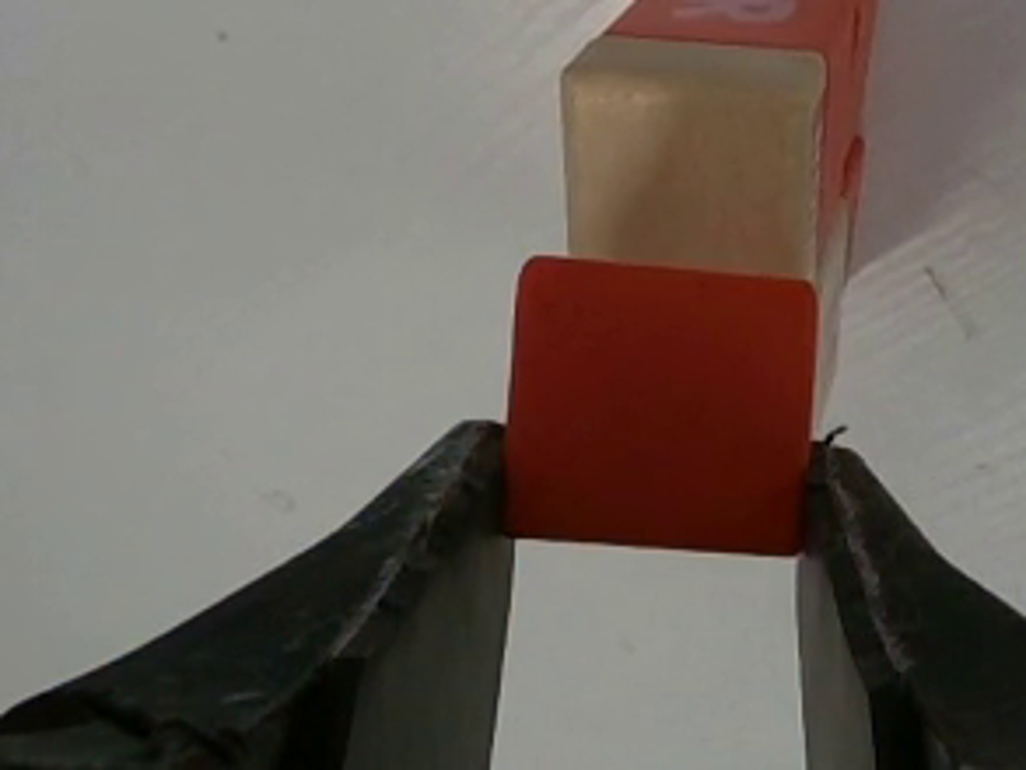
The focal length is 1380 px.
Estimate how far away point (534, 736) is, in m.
0.32
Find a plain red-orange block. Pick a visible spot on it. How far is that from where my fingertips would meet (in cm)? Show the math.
Where the fingertips would meet: at (654, 468), depth ≈ 14.9 cm
Plain red-orange block: at (660, 379), depth ≈ 13.5 cm
Ahead = object depth - fingertip depth = 13.5 - 14.9 = -1.4 cm
Right of the fingertips ≈ 0.1 cm
Down from the fingertips ≈ -1.0 cm
Straight-line distance = √(ahead² + right² + down²) = √((-1.4)² + 0.1² + (-1.0)²) = 1.7 cm
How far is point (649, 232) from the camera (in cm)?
16.4
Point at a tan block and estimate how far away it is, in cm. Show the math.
Pixel: (691, 141)
Opposite edges: (564, 146), (819, 165)
Span in the image = √((819 - 564)² + (165 - 146)²) = 256 px
Physical span ≈ 3.0 cm
Distance = focal length × physical span / span in the image = 1380 × 3.0 / 256 = 16.2 cm
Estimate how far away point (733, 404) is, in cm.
13.5
